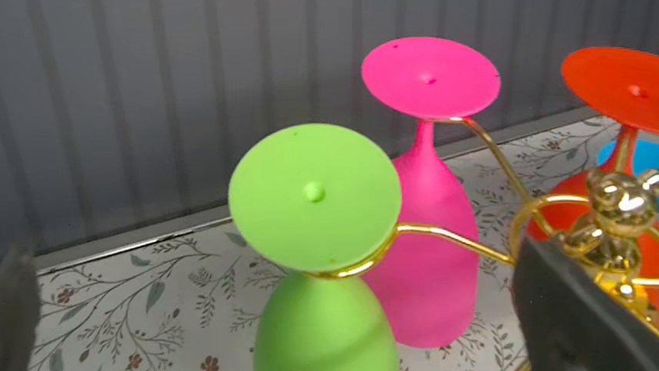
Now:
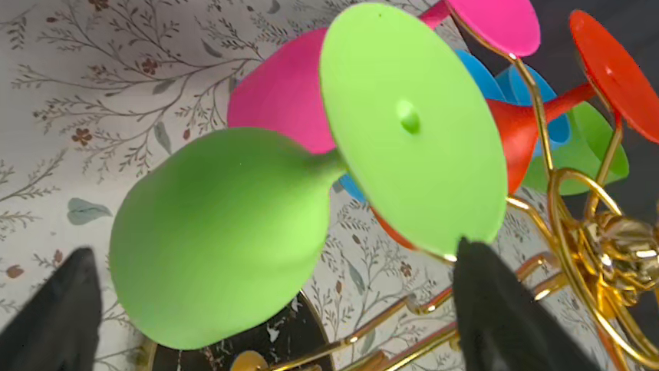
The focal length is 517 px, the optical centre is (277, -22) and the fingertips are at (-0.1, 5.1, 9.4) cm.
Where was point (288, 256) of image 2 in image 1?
[327, 354]
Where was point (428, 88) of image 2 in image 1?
[333, 168]
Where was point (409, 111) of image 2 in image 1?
[316, 189]
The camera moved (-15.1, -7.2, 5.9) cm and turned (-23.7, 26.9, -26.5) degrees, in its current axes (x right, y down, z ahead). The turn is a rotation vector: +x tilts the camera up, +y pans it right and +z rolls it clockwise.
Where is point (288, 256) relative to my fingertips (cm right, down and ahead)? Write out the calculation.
In image 1: (327, 354)
Lens distortion: small
With the camera's turn undone = (327, 354) rotated by (23.7, -26.9, 26.5) degrees = (-29, 51)
Parallax in x = -29 - 288 = -317 px
Pixels from centre = -29 - 277 = -306 px
Depth = (focal length * move right - pixels from centre * move ahead) / parallax = (517 * (-15.1) - (-306) * 5.9) / (-317) = (-7806.7 - (-1805.4)) / (-317) = -6001.3 / (-317) = 18.9 cm
Right of the camera ≈ 0.4 cm
Down from the camera ≈ 9.5 cm
From the fingertips = (right, down, depth) - fingertips = (0.4, 9.5, 18.9) - (-0.1, 5.1, 9.4) = (0.5, 4.4, 9.5) cm
Would closing now pinch that exact spot? no
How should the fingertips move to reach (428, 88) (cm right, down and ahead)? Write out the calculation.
In image 1: (333, 168)
Lens distortion: small
With the camera's turn undone = (333, 168) rotated by (23.7, -26.9, 26.5) degrees = (45, -97)
Parallax in x = 45 - 428 = -383 px
Pixels from centre = 45 - 277 = -232 px
Depth = (focal length * move right - pixels from centre * move ahead) / parallax = (517 * (-15.1) - (-232) * 5.9) / (-383) = (-7806.7 - (-1368.8)) / (-383) = -6437.9 / (-383) = 16.8 cm
Right of the camera ≈ 4.9 cm
Down from the camera ≈ 3.4 cm
From the fingertips = (right, down, depth) - fingertips = (4.9, 3.4, 16.8) - (-0.1, 5.1, 9.4) = (5.0, -1.7, 7.4) cm
Would closing now pinch that exact spot? no
